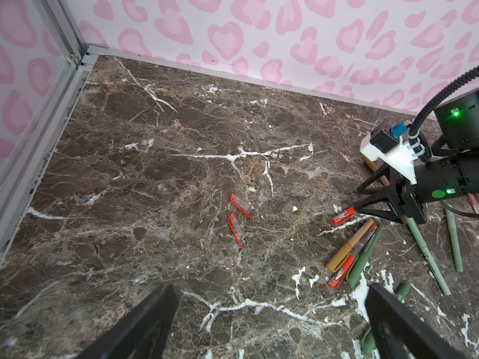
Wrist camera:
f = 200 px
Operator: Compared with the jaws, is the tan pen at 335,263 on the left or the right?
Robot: Right
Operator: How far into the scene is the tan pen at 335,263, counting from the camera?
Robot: 32.3 centimetres
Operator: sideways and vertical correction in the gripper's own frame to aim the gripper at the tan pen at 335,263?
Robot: 11.0 centimetres to the right / 17.0 centimetres down
